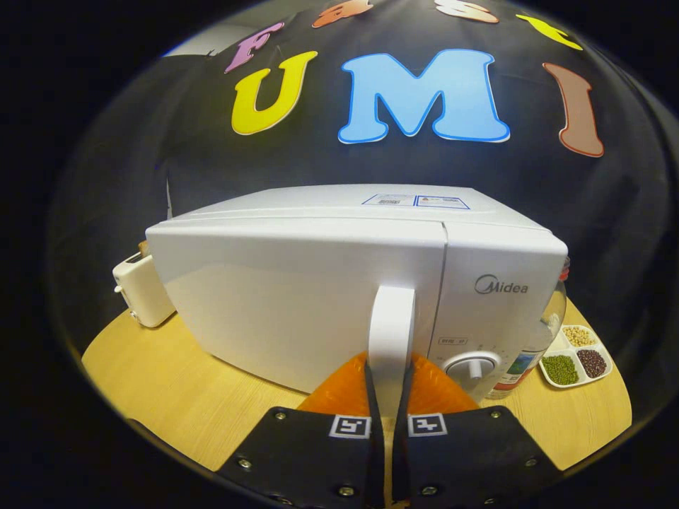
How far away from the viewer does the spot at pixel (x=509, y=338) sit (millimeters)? approximately 108 mm
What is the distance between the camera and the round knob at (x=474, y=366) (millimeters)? approximately 117 mm
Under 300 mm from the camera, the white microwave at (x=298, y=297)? yes
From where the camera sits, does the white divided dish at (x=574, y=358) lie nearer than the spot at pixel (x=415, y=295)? no
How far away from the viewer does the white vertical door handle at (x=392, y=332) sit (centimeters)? approximately 10.1 cm
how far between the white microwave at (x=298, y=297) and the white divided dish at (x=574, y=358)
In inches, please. approximately 15.5 in
